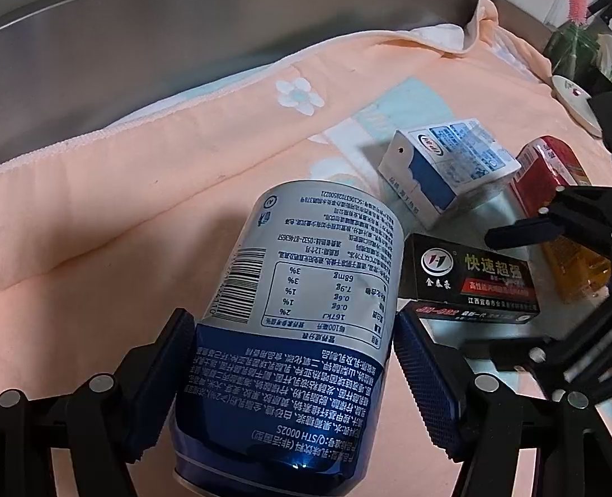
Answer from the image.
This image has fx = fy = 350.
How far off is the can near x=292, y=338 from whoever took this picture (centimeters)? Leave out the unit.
9.2
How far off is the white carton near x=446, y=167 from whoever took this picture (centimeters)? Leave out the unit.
21.1
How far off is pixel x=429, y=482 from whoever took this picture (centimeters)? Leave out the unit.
14.5
